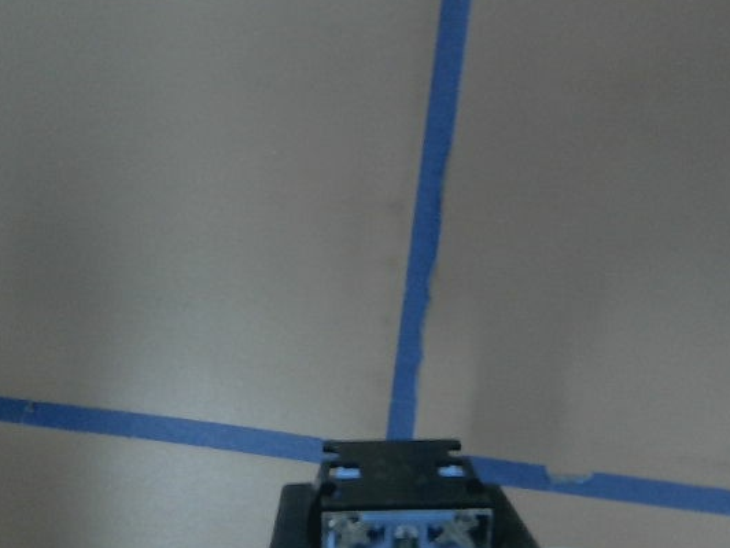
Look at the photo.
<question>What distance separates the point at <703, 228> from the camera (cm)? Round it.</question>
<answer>The point at <703, 228> sits about 22 cm away.</answer>
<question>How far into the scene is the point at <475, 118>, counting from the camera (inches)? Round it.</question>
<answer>Roughly 9 in.</answer>
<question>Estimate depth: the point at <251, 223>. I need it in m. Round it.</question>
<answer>0.23 m, roughly.</answer>
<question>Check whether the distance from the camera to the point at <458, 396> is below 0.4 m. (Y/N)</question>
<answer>Y</answer>
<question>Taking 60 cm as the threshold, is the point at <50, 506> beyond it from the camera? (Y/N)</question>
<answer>N</answer>
